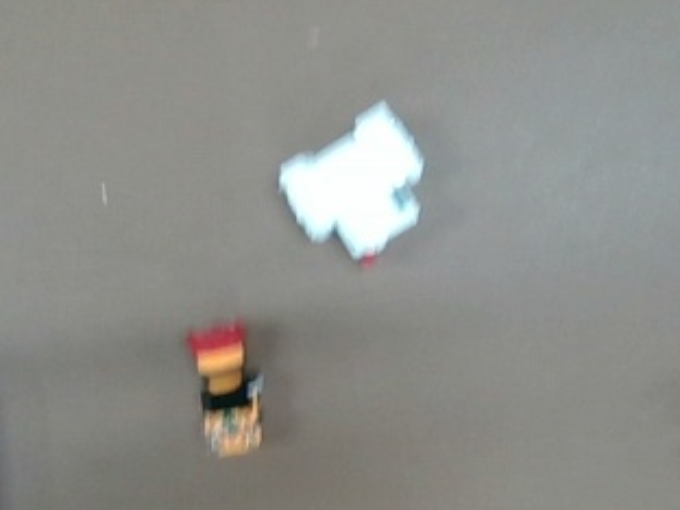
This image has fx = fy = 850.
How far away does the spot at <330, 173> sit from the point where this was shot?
Roughly 500 millimeters
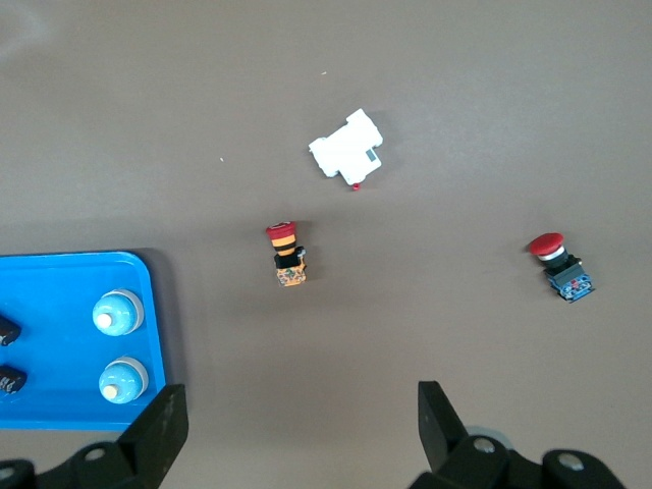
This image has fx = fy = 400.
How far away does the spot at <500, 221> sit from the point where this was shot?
Roughly 475 millimeters
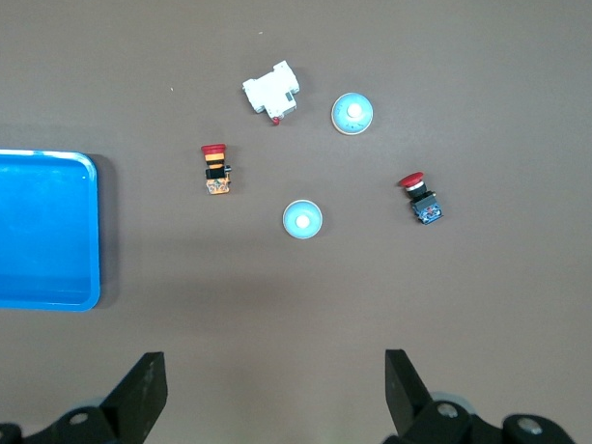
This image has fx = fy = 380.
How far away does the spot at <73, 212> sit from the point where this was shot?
Roughly 627 millimeters
